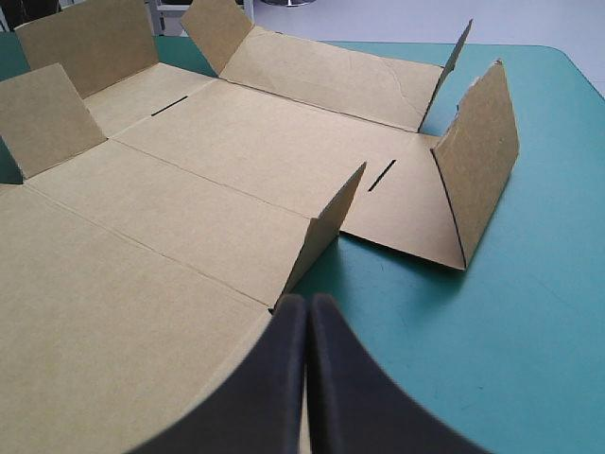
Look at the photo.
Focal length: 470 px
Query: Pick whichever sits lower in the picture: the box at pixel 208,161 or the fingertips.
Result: The fingertips
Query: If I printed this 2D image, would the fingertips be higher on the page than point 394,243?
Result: No
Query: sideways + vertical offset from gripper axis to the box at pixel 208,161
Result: Left by 3.7 inches / down by 2.0 inches
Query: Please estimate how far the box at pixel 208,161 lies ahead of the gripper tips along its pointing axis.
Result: Approximately 13.5 inches
